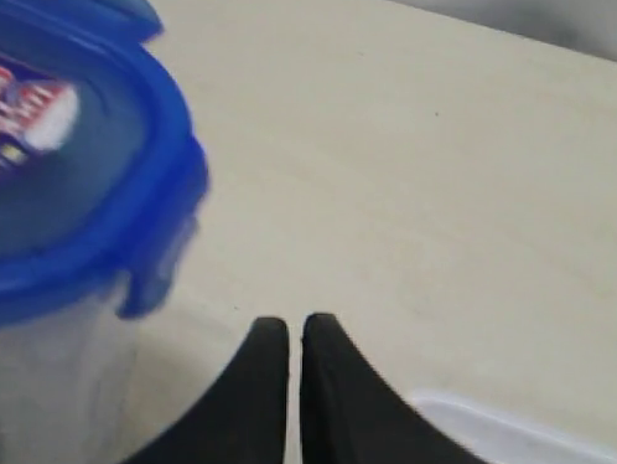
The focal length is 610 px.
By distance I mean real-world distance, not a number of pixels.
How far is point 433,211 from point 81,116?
23.9 cm

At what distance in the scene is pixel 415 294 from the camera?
320 mm

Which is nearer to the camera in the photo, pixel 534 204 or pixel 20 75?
pixel 20 75

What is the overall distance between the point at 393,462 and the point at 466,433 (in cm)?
23.0

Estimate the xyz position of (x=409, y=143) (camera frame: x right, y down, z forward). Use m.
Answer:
(0.062, -0.054, 0.376)

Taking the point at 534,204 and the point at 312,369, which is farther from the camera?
the point at 534,204

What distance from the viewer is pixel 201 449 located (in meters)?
0.069

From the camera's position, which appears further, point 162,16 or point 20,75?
point 162,16

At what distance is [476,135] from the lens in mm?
379

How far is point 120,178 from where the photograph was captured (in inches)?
5.34

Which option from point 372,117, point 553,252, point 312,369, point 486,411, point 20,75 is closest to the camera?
point 312,369

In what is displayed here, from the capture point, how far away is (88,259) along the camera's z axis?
125 mm

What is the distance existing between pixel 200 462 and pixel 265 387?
0.022 meters

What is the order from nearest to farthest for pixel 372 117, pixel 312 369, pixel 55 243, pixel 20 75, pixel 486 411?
pixel 312 369 → pixel 55 243 → pixel 20 75 → pixel 486 411 → pixel 372 117

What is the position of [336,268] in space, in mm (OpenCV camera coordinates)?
(15, 19, 328)

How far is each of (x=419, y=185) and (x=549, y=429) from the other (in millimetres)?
144

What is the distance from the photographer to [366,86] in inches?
15.92

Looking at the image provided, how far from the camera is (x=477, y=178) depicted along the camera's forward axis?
36.1 cm

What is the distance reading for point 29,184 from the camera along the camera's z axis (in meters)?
0.135

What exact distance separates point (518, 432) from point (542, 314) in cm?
6.3

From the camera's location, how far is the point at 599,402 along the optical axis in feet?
0.949

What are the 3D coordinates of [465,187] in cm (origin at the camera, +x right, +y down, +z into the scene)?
(9.0, -2.5, 35.7)
